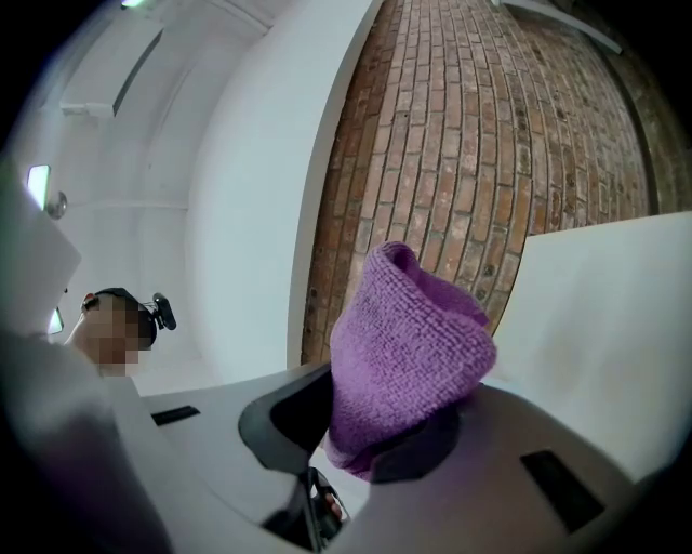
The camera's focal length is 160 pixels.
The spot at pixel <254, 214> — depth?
58.9 cm
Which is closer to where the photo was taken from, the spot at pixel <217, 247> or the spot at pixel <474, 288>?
the spot at pixel <474, 288>
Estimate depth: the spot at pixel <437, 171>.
41.0 cm
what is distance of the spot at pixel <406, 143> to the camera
43.4 cm
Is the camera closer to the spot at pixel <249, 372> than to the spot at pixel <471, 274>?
no
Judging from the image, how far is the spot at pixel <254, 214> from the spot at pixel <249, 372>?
90.7 cm
